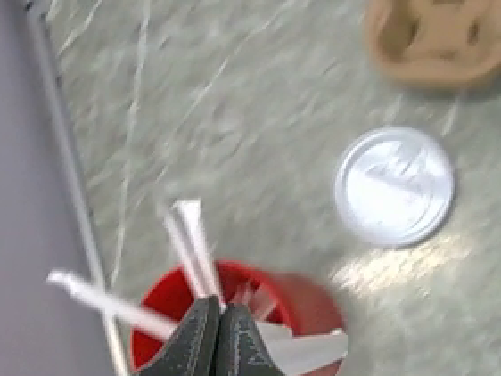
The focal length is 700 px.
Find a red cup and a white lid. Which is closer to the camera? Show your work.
Red cup: pixel (303, 307), depth: about 45.9 cm
White lid: pixel (394, 173), depth: about 54.7 cm
Comparison: 45.9 < 54.7
Closer to the camera: red cup
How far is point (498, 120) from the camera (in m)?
0.529
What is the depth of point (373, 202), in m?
0.550
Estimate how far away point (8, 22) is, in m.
0.678
